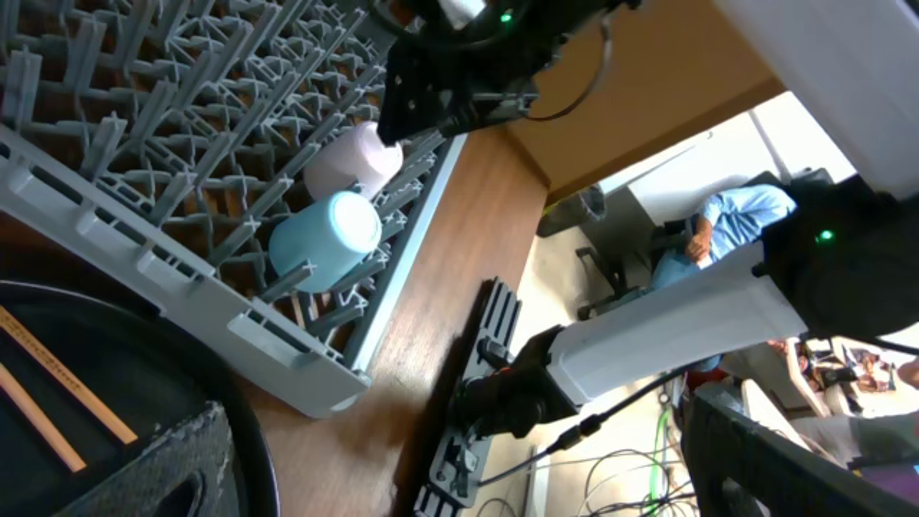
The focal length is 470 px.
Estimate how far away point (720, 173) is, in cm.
244.6
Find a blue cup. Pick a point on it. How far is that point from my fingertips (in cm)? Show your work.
Where the fingertips would meet: pixel (456, 424), depth ≈ 9.5 cm
Blue cup: pixel (330, 234), depth ≈ 37.8 cm
Forward = object depth − fingertip depth = 37.8 − 9.5 = 28.3 cm
Right of the fingertips ≈ -10.4 cm
Down from the fingertips ≈ -5.4 cm
Distance = √(forward² + right² + down²) = √(28.3² + (-10.4)² + (-5.4)²) = 30.6 cm
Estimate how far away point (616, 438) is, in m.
2.175
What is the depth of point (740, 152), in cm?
235.5
